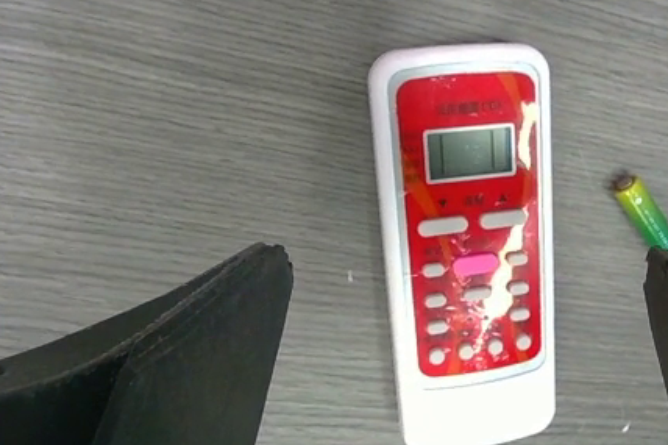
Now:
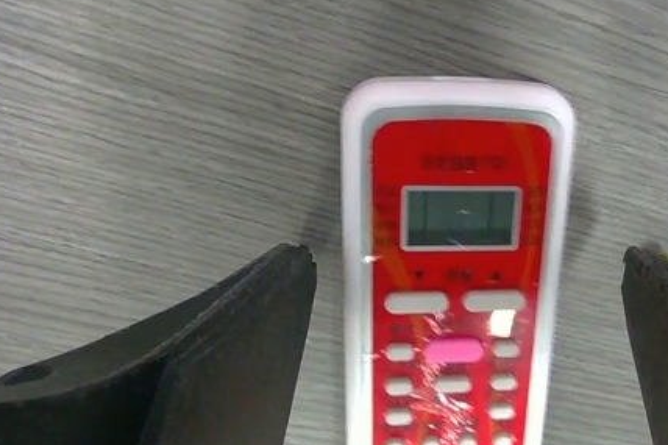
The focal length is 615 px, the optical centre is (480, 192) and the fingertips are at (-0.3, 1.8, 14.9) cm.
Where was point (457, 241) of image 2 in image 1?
[469, 172]
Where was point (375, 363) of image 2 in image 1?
[414, 281]
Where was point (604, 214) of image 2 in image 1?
[580, 148]
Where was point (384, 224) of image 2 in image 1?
[411, 163]
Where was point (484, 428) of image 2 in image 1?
[507, 331]
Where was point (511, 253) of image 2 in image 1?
[512, 178]
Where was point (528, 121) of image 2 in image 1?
[513, 70]
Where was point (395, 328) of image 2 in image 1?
[428, 250]
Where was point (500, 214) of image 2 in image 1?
[500, 147]
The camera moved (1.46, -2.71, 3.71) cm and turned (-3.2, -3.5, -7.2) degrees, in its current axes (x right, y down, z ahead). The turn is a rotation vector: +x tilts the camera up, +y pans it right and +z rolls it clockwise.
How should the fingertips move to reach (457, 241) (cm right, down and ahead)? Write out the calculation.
Same point in image 1: (469, 172)
Lens distortion: small
Corrected for the turn = (469, 172) rotated by (3.2, 3.5, 7.2) degrees = (511, 139)
Disparity in y = 139 − 241 = -102 px
Pixels from centre = 139 − 192 = -53 px
Depth = (focal length × move down − pixels from centre × move ahead) ÷ disparity = (615 × (-2.71) − (-53) × 3.71) ÷ (-102) = (-1666.65 − (-196.63)) ÷ (-102) = -1470.02 ÷ (-102) = 14.4 cm
Right of the camera = (x − centre x) × depth ÷ focal length = (457 − 480) × 14.4 ÷ 615 = -0.5 cm
Down from the camera = (y − centre y) × depth ÷ focal length = (241 − 192) × 14.4 ÷ 615 = 1.1 cm
Offset = (right, down, depth) − fingertips = (-0.5, 1.1, 14.4) − (-0.3, 1.8, 14.9) = (-0.2, -0.7, -0.5) cm
Would the fingertips close on that exact spot? yes
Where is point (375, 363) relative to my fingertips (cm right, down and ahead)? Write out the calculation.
Same point in image 1: (414, 281)
Lens distortion: small
Corrected for the turn = (414, 281) rotated by (3.2, 3.5, 7.2) degrees = (444, 239)
Disparity in y = 239 − 363 = -124 px
Pixels from centre = 239 − 192 = 47 px
Depth = (focal length × move down − pixels from centre × move ahead) ÷ disparity = (615 × (-2.71) − 47 × 3.71) ÷ (-124) = (-1666.65 − 174.37) ÷ (-124) = -1841.02 ÷ (-124) = 14.8 cm
Right of the camera = (x − centre x) × depth ÷ focal length = (375 − 480) × 14.8 ÷ 615 = -2.5 cm
Down from the camera = (y − centre y) × depth ÷ focal length = (363 − 192) × 14.8 ÷ 615 = 4.1 cm
Offset = (right, down, depth) − fingertips = (-2.5, 4.1, 14.8) − (-0.3, 1.8, 14.9) = (-2.2, 2.3, -0.1) cm
Would the fingertips close on that exact spot? maybe
